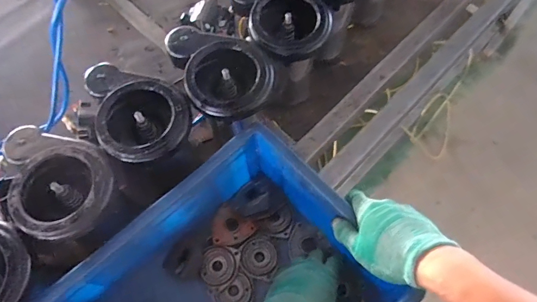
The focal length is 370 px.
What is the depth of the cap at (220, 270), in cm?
54.7
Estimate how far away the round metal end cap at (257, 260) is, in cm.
56.0
